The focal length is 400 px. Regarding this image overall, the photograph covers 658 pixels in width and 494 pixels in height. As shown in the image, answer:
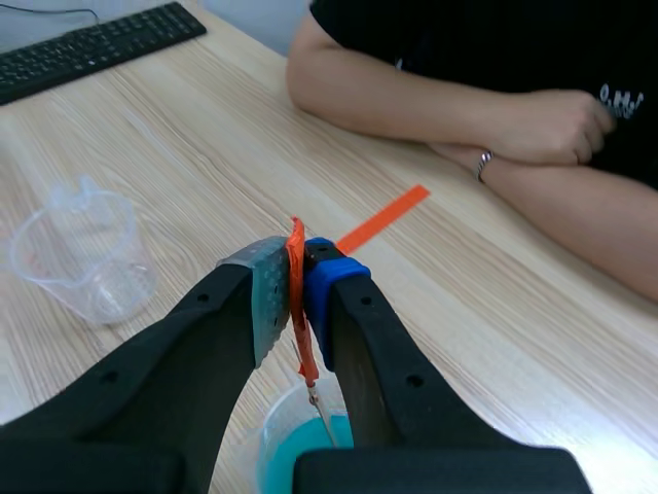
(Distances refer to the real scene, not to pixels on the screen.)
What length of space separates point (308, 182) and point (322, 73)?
0.14m

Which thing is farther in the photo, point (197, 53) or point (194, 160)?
point (197, 53)

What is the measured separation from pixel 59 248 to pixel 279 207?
0.21m

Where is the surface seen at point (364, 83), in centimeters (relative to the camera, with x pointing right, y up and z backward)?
(3.4, 18.9, -47.2)

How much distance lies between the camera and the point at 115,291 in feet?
1.07

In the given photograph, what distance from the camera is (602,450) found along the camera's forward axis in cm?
30.1

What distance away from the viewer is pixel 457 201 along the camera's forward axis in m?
0.45

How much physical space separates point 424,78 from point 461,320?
0.911 ft

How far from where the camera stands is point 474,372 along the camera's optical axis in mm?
338

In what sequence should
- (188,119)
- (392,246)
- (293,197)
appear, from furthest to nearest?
(188,119), (293,197), (392,246)

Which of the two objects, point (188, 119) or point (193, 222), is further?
point (188, 119)

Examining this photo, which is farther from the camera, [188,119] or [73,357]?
[188,119]

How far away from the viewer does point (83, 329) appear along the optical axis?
0.36 meters

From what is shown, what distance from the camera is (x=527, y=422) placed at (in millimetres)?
313

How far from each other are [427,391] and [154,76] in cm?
67.8

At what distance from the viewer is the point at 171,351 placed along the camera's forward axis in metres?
0.07

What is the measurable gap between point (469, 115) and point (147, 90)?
457mm

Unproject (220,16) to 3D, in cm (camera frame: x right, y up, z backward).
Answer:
(-22.8, 45.2, -79.1)

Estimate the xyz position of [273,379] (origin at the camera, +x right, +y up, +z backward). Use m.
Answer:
(-0.051, -0.112, -0.334)

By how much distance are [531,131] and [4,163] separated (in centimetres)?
61.7

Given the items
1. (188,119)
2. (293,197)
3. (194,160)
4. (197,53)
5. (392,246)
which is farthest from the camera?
(197,53)

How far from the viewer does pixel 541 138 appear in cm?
40.1

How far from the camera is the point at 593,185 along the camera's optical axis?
37.8 cm
